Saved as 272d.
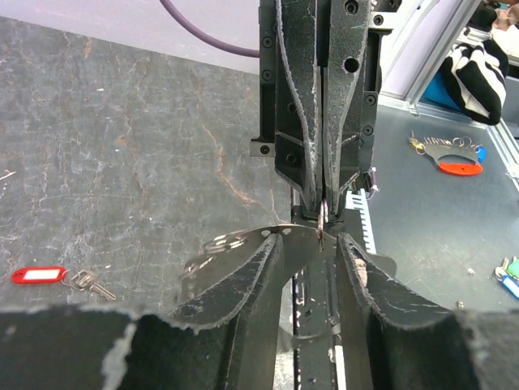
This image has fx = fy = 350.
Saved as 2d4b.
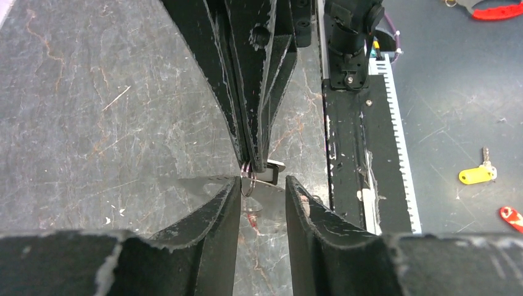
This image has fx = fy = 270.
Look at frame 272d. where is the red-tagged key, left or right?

Left.

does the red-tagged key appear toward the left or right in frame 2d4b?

Right.

